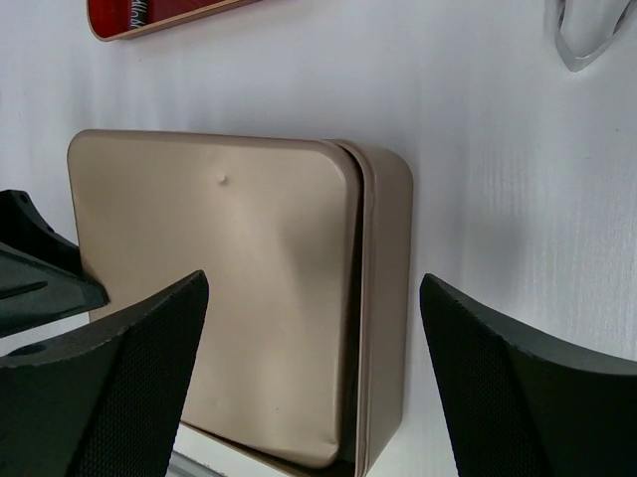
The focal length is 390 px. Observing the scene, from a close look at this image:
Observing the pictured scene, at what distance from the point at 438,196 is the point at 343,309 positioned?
85 millimetres

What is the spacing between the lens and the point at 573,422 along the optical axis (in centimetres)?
6.1

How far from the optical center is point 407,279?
22.2 centimetres

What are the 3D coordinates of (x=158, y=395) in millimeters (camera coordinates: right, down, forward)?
(-44, 43, 106)

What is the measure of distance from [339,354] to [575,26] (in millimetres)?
183

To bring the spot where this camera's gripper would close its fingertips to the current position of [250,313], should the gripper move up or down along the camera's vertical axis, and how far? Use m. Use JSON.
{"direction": "down", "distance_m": 0.021}

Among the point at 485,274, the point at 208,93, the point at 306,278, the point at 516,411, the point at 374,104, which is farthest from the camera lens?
the point at 208,93

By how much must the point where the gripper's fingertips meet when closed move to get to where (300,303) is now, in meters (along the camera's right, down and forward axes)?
(-0.007, 0.013, 0.036)

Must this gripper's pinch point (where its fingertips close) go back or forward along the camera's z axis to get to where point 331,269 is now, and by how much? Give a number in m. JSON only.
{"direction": "forward", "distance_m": 0.026}

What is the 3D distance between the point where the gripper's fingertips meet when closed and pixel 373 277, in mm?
42

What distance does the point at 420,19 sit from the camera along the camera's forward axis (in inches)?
8.22

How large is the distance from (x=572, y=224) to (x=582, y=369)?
0.140 m

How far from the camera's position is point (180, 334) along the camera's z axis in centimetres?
12.1

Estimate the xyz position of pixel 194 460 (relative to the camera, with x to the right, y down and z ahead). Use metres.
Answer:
(-0.113, 0.201, 0.348)

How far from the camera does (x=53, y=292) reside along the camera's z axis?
0.781 feet

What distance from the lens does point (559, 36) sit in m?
0.177

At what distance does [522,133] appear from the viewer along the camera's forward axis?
0.189 meters

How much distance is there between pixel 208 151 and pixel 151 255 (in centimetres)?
7.6

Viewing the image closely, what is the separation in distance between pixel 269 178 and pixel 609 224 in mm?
155

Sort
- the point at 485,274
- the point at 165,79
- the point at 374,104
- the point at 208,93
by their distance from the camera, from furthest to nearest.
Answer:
the point at 165,79 > the point at 208,93 > the point at 374,104 > the point at 485,274

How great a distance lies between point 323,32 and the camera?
240 mm

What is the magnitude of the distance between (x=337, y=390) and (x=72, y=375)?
136mm

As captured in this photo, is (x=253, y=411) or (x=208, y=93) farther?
(x=208, y=93)

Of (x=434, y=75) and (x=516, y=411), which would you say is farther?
(x=434, y=75)

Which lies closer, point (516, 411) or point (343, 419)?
point (516, 411)

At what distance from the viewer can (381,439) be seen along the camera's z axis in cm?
20.8

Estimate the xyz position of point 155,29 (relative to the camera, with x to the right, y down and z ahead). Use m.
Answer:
(-0.130, -0.165, 0.305)
